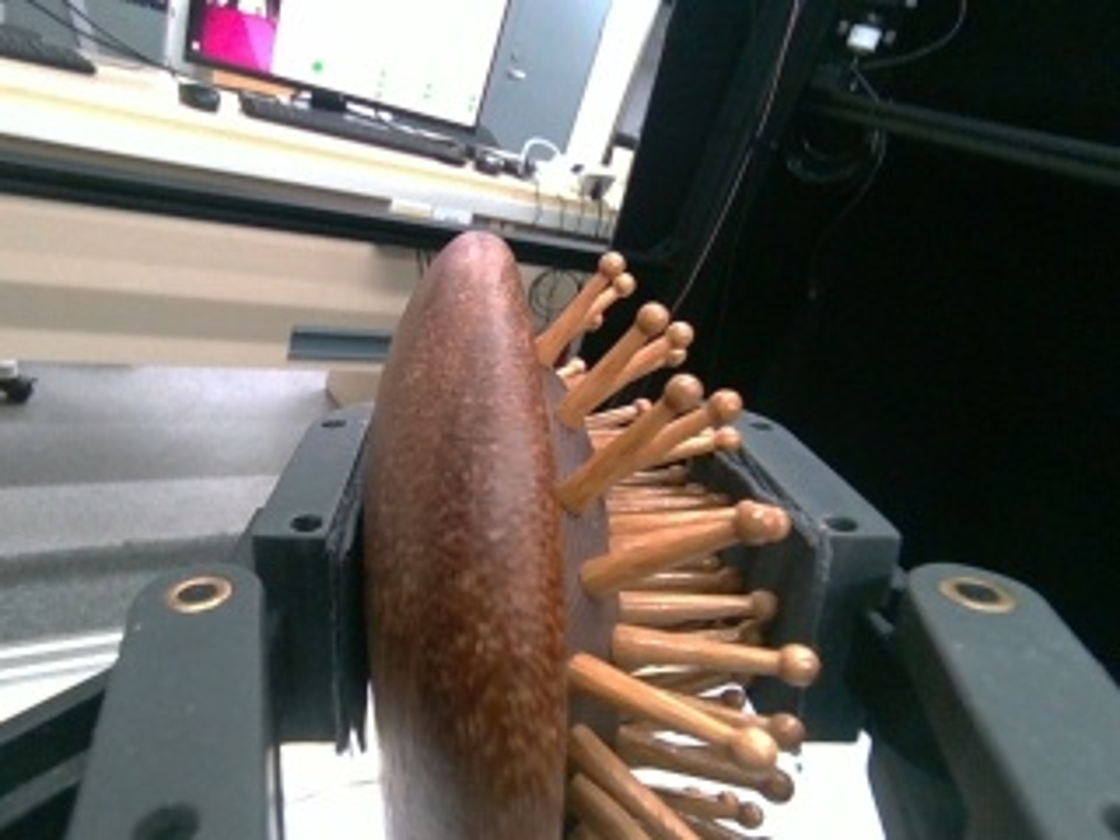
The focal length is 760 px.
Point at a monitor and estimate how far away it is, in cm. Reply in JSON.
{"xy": [386, 54], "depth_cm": 151.0}
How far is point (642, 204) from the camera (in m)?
1.257
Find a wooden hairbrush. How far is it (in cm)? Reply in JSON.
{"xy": [537, 684], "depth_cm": 6.5}
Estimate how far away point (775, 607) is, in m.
0.086
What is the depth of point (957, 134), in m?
1.031
